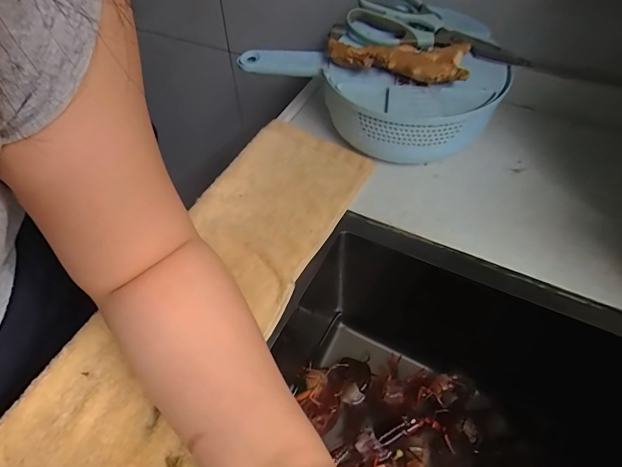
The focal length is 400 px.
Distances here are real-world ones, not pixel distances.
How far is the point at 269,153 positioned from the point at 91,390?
12.00 inches

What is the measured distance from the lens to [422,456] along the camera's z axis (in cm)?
43.3

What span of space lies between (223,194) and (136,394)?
0.699ft

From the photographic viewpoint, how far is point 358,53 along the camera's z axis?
0.427 m

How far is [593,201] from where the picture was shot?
441 millimetres

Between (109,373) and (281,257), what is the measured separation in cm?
17.5

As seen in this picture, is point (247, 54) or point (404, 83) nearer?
point (404, 83)

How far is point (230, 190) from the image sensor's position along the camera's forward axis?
1.417ft

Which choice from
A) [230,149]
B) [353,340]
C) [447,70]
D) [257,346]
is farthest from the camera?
[230,149]

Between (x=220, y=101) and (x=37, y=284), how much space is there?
50.1 cm

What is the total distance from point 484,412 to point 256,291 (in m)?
0.310

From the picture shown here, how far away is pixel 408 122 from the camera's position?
398 mm

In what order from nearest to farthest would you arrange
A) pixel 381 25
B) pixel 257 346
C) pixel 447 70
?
pixel 257 346 < pixel 447 70 < pixel 381 25

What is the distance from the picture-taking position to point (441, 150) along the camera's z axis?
435mm

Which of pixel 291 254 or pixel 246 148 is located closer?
pixel 291 254

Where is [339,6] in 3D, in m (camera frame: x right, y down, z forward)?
(0.037, -0.304, 0.538)

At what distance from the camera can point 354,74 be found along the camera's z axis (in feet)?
1.444

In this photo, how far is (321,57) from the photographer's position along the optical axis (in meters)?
0.457

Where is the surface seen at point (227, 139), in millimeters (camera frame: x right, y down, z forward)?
(-166, -184, 769)

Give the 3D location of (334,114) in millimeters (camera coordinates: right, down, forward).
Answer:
(26, -137, 462)

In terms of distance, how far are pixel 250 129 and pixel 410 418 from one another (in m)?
0.546

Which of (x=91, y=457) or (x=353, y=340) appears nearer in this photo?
(x=91, y=457)

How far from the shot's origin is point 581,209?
1.417 ft
